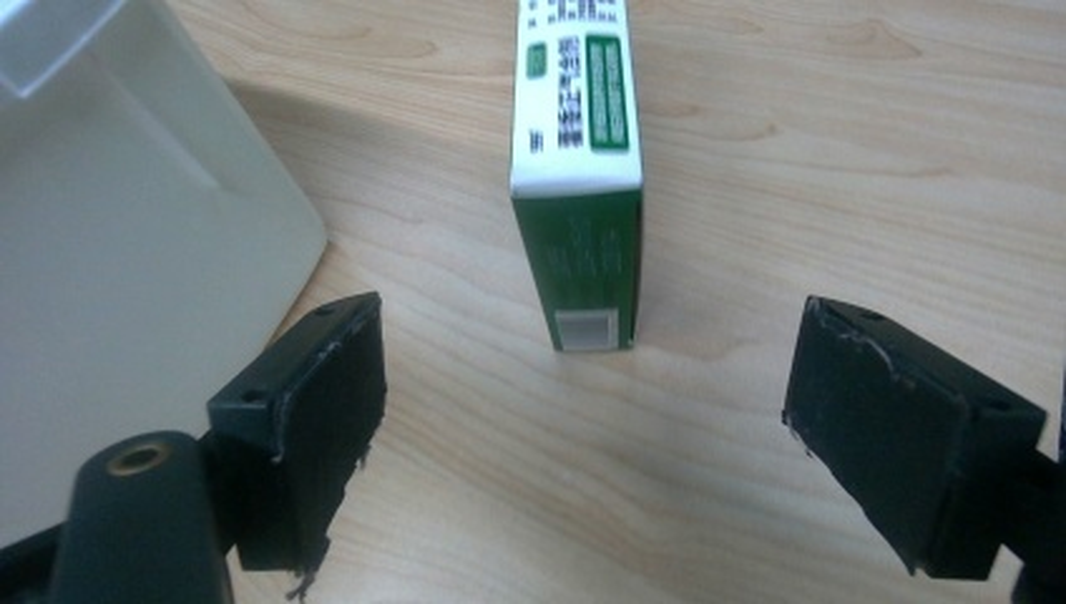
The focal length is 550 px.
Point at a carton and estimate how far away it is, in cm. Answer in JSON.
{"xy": [579, 152], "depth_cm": 11.4}
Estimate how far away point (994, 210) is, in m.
0.199
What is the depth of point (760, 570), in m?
0.157
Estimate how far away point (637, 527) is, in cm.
16.6
